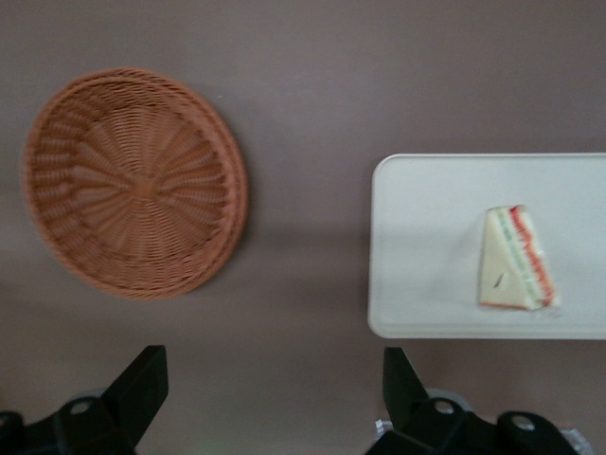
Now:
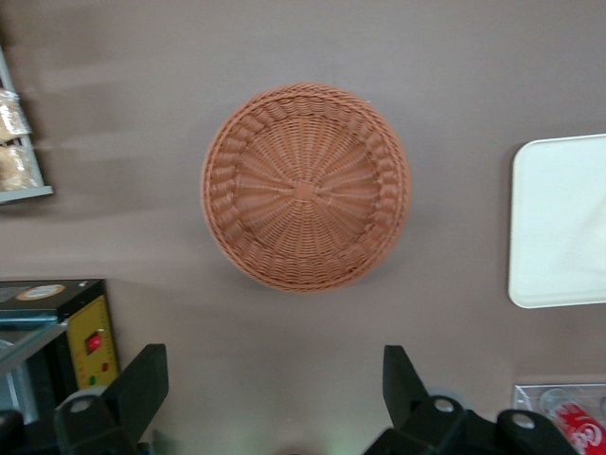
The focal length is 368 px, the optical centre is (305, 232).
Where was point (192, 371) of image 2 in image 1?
[28, 376]
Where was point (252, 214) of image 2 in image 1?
[90, 209]
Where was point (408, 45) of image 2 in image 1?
[263, 39]
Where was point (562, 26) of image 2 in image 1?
[426, 34]
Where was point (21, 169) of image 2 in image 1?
out of view
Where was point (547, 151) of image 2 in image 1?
[411, 167]
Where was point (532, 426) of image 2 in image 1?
on the gripper
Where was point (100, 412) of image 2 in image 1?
on the gripper
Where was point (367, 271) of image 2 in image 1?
[201, 281]
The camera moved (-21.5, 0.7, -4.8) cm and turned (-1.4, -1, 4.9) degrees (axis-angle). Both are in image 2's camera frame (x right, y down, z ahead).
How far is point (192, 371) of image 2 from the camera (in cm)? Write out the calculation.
Same point in image 1: (28, 376)
Lens distortion: small
Without the rotation = (28, 376) rotated by (1.4, 1, -4.9) degrees = (53, 386)
Shift in x = 53 - 192 = -139 px
Pixels from centre = 53 - 305 = -252 px
Depth = (focal length · move right - pixels from centre · move ahead) / shift = (368 · (-21.5) - (-252) · (-4.8)) / (-139) = (-7912 - 1209.6) / (-139) = -9121.6 / (-139) = 65.6 cm
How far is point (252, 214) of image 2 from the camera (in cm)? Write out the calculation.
Same point in image 1: (90, 209)
Lens distortion: small
Without the rotation = (90, 209) rotated by (1.4, 1, -4.9) degrees = (97, 218)
Shift in x = 97 - 252 = -155 px
Pixels from centre = 97 - 305 = -208 px
Depth = (focal length · move right - pixels from centre · move ahead) / shift = (368 · (-21.5) - (-208) · (-4.8)) / (-155) = (-7912 - 998.4) / (-155) = -8910.4 / (-155) = 57.5 cm
